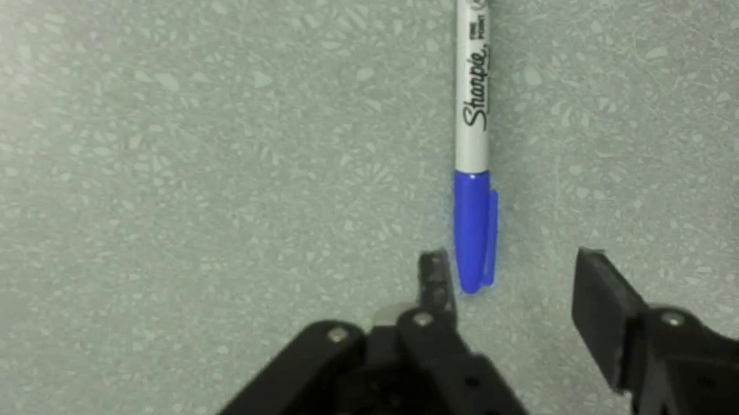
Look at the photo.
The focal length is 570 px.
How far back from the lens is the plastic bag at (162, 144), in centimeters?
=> not in the image
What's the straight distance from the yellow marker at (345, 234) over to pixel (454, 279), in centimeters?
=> not in the image
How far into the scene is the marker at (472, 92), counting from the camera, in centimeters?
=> 20.2
